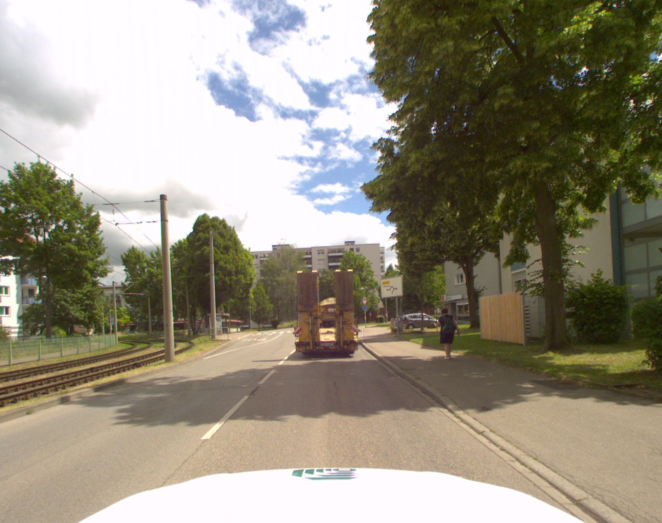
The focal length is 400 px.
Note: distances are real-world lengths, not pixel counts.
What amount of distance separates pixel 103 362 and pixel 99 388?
11152mm

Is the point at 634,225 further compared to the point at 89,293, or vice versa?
the point at 89,293

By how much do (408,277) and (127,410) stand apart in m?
26.0

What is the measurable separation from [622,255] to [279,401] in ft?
48.0

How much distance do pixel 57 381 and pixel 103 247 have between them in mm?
26442

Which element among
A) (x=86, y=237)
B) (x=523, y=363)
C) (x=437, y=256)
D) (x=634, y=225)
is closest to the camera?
(x=523, y=363)

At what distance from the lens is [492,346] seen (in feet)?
47.5

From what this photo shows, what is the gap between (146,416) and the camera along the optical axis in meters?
6.17

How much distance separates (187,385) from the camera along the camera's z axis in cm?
933

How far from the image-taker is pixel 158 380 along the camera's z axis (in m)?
10.2

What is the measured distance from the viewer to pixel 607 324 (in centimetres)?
1268

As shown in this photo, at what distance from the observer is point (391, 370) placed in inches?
457

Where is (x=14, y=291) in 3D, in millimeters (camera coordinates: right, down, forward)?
(-43403, 4039, 52853)

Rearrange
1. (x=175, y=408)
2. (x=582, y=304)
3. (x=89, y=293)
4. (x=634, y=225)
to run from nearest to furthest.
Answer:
(x=175, y=408) → (x=582, y=304) → (x=634, y=225) → (x=89, y=293)

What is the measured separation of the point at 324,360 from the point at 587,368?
27.6ft

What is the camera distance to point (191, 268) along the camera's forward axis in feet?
156

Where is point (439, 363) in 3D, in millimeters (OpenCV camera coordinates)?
(3253, 3043, 11720)

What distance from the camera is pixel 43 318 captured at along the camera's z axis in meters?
36.0

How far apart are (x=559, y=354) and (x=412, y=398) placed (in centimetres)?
597

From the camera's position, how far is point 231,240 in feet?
158

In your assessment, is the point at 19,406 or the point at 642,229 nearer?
the point at 19,406

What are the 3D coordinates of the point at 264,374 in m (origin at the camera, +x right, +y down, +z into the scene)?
(-1.96, 3.26, 11.17)

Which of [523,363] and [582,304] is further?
[582,304]
